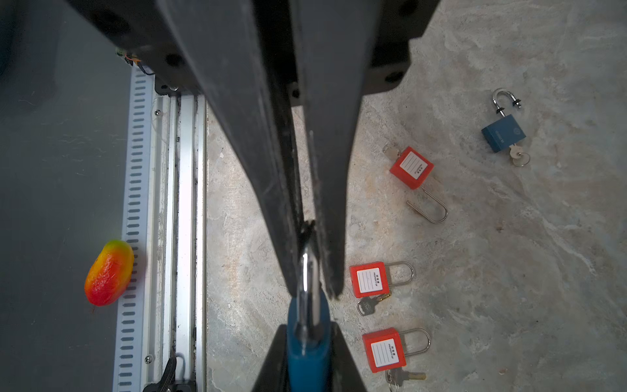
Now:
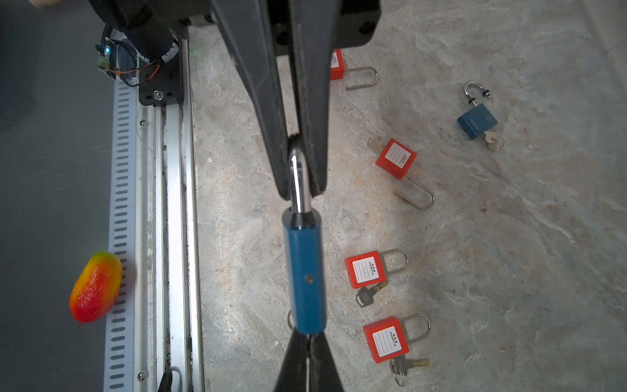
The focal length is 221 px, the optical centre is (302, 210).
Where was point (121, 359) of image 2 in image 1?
[131, 341]
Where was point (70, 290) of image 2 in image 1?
[85, 275]
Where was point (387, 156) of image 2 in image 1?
[402, 165]
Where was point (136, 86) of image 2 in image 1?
[152, 75]
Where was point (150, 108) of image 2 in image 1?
[165, 98]
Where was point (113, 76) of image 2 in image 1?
[130, 63]
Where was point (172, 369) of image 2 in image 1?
[177, 356]
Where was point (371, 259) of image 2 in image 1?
[376, 270]
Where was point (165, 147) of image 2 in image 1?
[178, 139]
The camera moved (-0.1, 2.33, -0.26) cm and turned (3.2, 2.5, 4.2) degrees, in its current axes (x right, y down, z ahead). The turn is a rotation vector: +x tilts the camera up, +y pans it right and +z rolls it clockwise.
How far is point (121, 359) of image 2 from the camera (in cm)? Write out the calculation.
Match in image 1: (131, 341)
Lens distortion: small, but non-square pixels can throw off triangulation
Estimated depth ≈ 30.1 cm
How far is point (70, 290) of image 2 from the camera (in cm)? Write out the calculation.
Match in image 1: (85, 275)
Lens distortion: small, but non-square pixels can throw off triangulation
Estimated depth ≈ 32.0 cm
